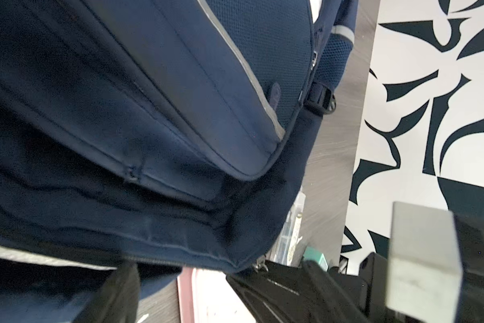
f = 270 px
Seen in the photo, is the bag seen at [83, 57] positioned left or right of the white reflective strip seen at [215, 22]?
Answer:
left
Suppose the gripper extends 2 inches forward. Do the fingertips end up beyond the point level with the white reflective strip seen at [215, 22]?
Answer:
no
